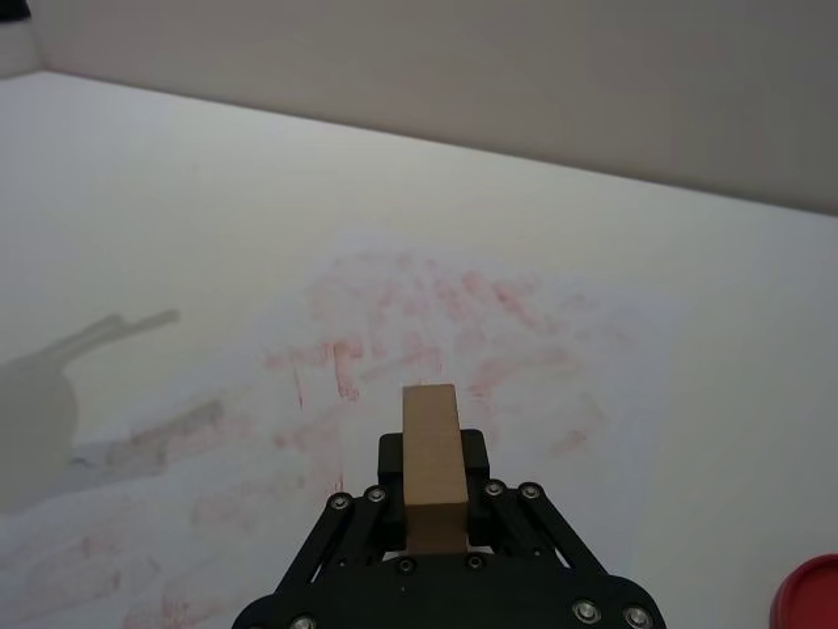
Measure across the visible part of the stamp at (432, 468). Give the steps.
Physical size ≈ 1.9 cm
Opposite edges: (402, 470), (465, 467)
Size in pixels = sqrt((465 - 402)^2 + (470 - 467)^2) = 63 px
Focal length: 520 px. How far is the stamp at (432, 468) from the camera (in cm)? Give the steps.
Distance from the camera = focal length * physical size / size in pixels = 520 * 1.9 / 63 = 15.7 cm
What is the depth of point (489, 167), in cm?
41.5
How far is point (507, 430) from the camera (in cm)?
22.0
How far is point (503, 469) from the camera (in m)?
0.205
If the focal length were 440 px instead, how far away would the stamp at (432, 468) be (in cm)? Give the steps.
Distance from the camera = focal length * physical size / size in pixels = 440 * 1.9 / 63 = 13.3 cm
